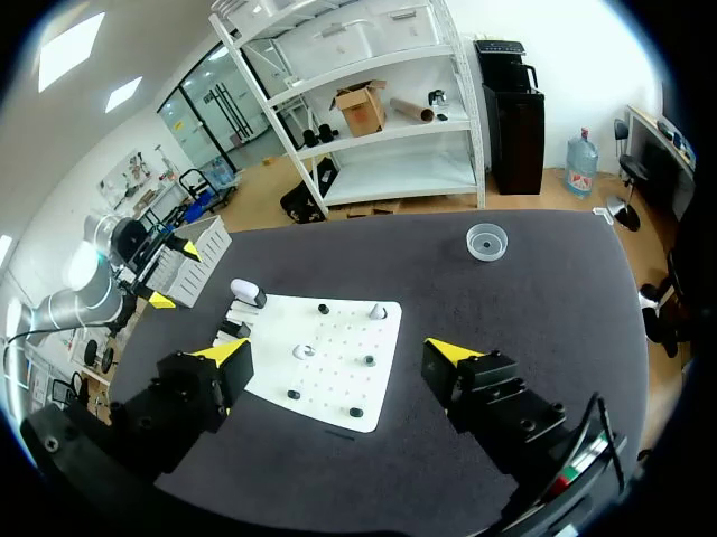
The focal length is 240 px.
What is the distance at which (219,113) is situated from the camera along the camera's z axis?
9.744 feet

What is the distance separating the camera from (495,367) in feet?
0.204

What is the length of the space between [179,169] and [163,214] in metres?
0.950

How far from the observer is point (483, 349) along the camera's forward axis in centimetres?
21.1

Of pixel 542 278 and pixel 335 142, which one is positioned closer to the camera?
pixel 542 278

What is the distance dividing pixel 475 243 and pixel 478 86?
154.8 cm

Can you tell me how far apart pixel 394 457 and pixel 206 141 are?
4.753 metres

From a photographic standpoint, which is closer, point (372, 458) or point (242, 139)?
point (372, 458)

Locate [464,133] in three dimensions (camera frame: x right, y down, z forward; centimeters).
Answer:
(89.1, -95.0, 141.6)

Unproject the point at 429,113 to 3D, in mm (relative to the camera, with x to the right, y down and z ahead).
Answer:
(448, -780, 1017)

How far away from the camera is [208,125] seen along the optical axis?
3155 millimetres

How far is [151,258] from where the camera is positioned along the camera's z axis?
0.306 meters

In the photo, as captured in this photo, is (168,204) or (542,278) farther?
(168,204)

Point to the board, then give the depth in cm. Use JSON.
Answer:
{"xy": [374, 385], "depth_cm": 22.8}

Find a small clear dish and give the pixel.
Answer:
(485, 239)

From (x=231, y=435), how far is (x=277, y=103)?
1.481 meters

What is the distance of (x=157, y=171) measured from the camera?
3.096m

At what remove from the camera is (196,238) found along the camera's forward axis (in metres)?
0.641

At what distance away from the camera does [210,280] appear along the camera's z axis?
0.501 metres
